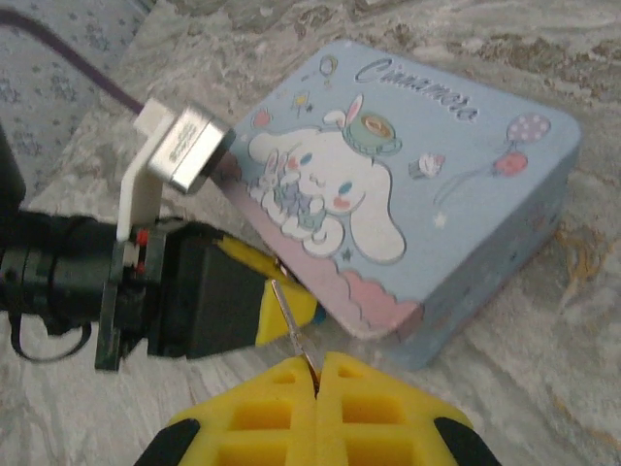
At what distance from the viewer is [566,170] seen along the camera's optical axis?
0.16 m

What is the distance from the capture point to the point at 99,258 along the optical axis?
0.19 metres

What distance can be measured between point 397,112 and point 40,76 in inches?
27.42

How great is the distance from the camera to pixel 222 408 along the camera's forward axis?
0.07 meters

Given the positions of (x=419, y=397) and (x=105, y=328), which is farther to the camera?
(x=105, y=328)

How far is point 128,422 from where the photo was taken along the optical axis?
1.008 feet

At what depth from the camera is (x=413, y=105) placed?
7.81 inches

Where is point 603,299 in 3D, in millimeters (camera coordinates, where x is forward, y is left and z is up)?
(186, -145, -33)

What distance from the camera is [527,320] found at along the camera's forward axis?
199 millimetres

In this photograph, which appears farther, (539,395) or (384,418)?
(539,395)

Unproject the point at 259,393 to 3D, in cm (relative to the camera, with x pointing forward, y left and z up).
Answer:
(7.3, 1.0, -3.1)

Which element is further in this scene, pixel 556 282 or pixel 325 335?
pixel 325 335

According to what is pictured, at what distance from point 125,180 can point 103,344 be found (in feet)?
0.25

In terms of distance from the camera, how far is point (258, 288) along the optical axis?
0.19 metres

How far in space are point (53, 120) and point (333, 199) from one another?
0.68m

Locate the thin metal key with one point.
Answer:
(294, 325)

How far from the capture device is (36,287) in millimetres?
183

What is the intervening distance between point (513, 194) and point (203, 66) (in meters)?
0.46
